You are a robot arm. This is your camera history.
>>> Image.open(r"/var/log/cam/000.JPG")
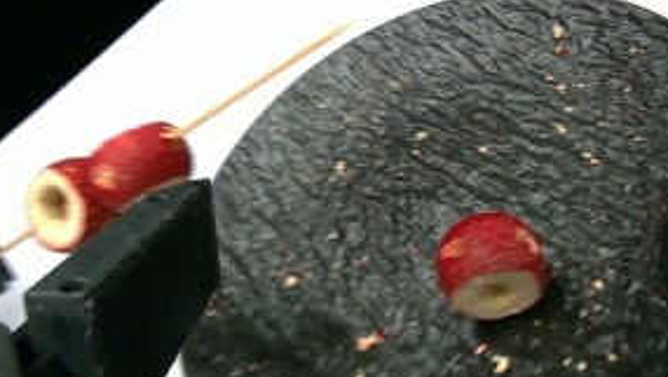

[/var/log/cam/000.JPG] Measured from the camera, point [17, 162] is forty-three centimetres away.
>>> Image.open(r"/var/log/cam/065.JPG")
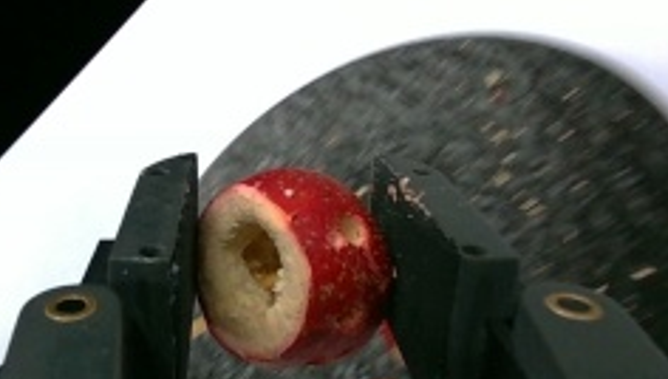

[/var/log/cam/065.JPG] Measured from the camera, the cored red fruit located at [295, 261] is eight centimetres away.
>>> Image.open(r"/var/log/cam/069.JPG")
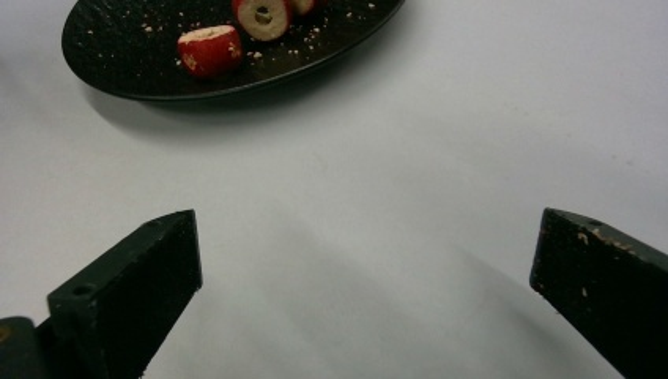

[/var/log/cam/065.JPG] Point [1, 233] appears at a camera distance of forty-two centimetres.
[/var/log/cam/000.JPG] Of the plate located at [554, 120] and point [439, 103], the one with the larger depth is point [439, 103].
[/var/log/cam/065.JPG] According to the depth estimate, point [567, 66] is twenty-three centimetres from the camera.
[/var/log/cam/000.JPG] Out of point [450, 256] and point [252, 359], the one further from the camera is point [252, 359].
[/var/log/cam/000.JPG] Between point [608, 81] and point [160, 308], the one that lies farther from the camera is point [608, 81].
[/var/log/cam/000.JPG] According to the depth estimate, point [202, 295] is nine centimetres from the camera.
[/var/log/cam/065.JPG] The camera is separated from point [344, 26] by thirty-six centimetres.
